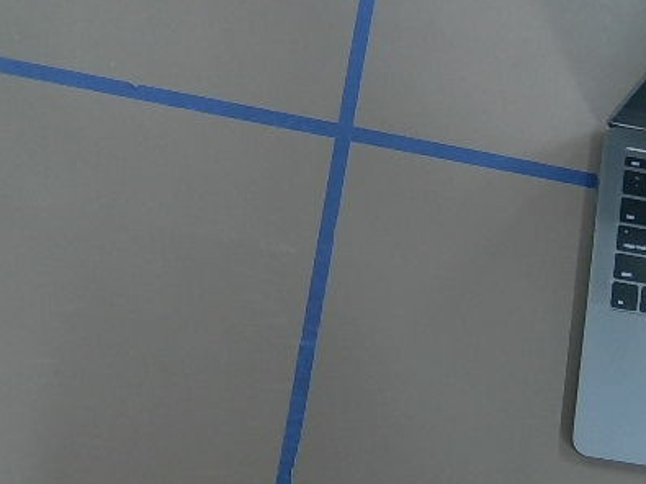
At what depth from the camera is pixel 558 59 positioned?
515mm

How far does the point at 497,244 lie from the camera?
0.486m

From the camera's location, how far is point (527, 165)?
0.498 meters

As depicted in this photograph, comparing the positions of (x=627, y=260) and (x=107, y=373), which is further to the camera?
(x=627, y=260)

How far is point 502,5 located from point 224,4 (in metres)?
0.185

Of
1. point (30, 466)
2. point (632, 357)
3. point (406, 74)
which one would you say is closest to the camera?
point (30, 466)

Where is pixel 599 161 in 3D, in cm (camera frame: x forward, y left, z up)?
(50.2, -18.2, 5.3)

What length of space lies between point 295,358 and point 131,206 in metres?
0.138

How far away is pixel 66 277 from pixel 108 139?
0.294 feet

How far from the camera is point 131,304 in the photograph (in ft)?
1.516

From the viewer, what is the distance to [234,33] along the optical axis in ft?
1.645

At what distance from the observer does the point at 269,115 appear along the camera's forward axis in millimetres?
492

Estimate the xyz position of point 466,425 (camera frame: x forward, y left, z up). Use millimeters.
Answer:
(462, -89, -114)

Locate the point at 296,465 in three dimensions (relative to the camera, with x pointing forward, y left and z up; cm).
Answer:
(45.0, 1.6, -13.5)

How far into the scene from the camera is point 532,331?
0.477 metres

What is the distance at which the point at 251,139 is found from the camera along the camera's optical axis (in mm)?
488

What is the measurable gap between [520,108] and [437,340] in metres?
0.164

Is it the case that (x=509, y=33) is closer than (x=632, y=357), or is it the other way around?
(x=632, y=357)

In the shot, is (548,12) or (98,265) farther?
(548,12)

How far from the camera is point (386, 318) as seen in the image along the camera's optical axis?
0.472 metres

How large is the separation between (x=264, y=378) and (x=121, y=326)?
0.300ft

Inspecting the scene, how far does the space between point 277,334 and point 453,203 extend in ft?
0.463

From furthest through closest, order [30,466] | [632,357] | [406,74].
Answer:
[406,74], [632,357], [30,466]
